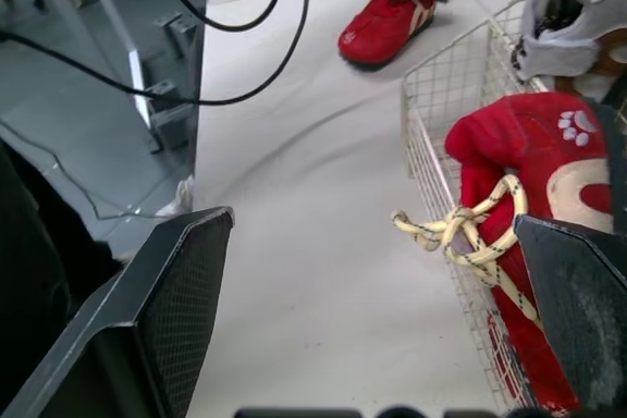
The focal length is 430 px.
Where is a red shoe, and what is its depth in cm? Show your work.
Position in the image: (395, 15)
Edges: (363, 9), (408, 42)
Span in pixels = √((408 − 363)² + (42 − 9)²) = 56 px
True span ≈ 6.4 cm
Depth = focal length × true span ÷ span in pixels = 430 × 6.4 ÷ 56 = 49.1 cm
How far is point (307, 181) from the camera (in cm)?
40.5
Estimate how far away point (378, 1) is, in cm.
48.8
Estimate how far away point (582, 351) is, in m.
0.074
